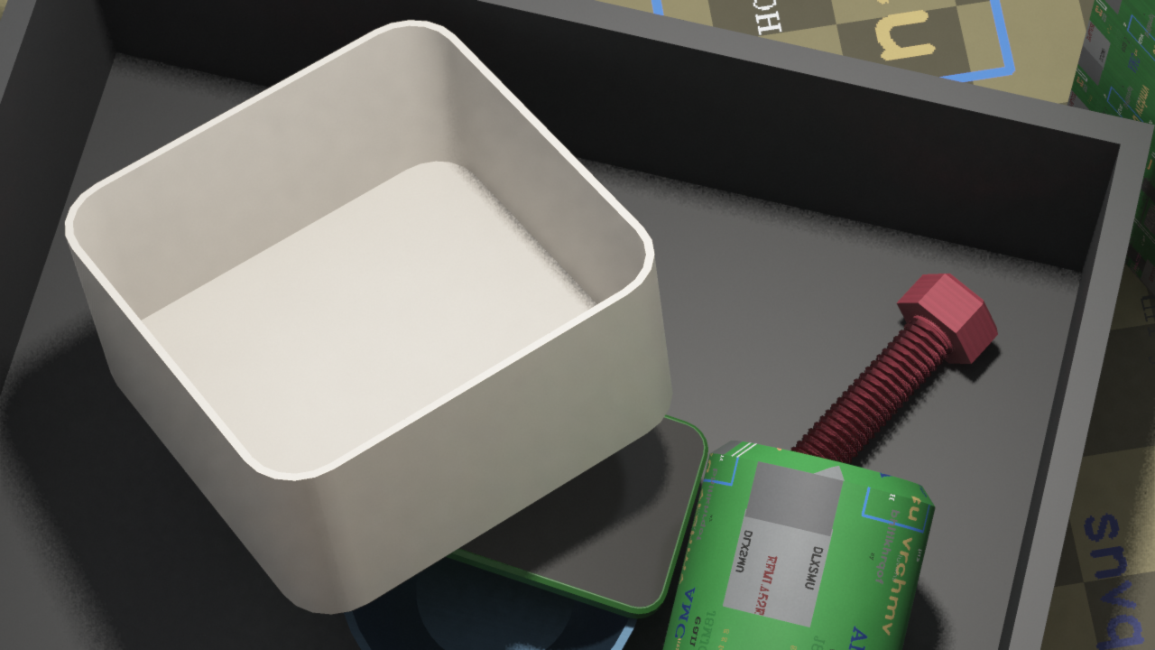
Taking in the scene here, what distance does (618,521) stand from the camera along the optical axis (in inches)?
47.90

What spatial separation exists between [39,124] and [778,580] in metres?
0.325

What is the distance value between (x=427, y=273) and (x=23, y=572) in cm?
18.7

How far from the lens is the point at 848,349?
4.211 ft

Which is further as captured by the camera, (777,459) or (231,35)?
(231,35)

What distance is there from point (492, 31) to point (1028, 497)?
26.0cm

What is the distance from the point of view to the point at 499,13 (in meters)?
1.215

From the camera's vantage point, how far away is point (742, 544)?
1.151 m

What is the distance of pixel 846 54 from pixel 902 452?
0.165m

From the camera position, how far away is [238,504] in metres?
1.138

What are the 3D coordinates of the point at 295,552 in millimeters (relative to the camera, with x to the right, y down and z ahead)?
(-92, 74, 1118)

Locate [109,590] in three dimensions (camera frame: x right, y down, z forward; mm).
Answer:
(-171, 97, 1256)

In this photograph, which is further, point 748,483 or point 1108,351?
point 1108,351

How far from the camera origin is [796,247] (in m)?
1.299

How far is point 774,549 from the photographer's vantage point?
1146 mm

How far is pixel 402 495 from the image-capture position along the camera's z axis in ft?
3.669

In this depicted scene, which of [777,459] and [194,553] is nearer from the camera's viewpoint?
[777,459]
